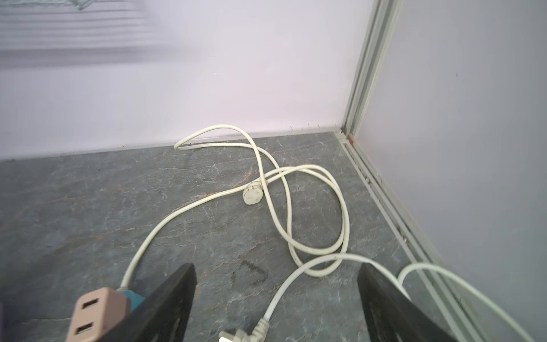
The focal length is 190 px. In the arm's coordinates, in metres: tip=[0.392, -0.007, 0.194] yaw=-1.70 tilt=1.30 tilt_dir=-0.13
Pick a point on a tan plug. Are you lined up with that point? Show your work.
Tan plug: pixel (98, 314)
Spot straight below the gripper: (275, 340)
Error right in the image ≈ -0.156 m
Error up in the image ≈ 0.009 m
Image right, in the arm's axes = (cos(yaw), sin(yaw)) = (cos(-1.70), sin(-1.70)) = (-0.129, -0.992)
Image up, in the arm's axes = (-sin(yaw), cos(yaw)) = (0.992, -0.129)
Move = error right × image right + error up × image up = -0.156 × (-0.129, -0.992) + 0.009 × (0.992, -0.129) = (0.029, 0.154) m
Target = tip + move = (0.392, -0.007) + (0.029, 0.154) = (0.421, 0.147) m
Distance to move = √(0.029² + 0.154²) = 0.157 m
Lined up (within 0.02 m)? 0.157 ≥ 0.02, so no
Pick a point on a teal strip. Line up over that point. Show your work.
Teal strip: pixel (132, 296)
Spot straight below the gripper: (275, 340)
Error right in the image ≈ -0.163 m
Error up in the image ≈ 0.033 m
Image right, in the arm's axes = (cos(yaw), sin(yaw)) = (cos(-1.70), sin(-1.70)) = (-0.129, -0.992)
Image up, in the arm's axes = (-sin(yaw), cos(yaw)) = (0.992, -0.129)
Move = error right × image right + error up × image up = -0.163 × (-0.129, -0.992) + 0.033 × (0.992, -0.129) = (0.054, 0.157) m
Target = tip + move = (0.392, -0.007) + (0.054, 0.157) = (0.446, 0.150) m
Distance to move = √(0.054² + 0.157²) = 0.166 m
Lined up already (within 0.02 m)? 0.166 ≥ 0.02, so no
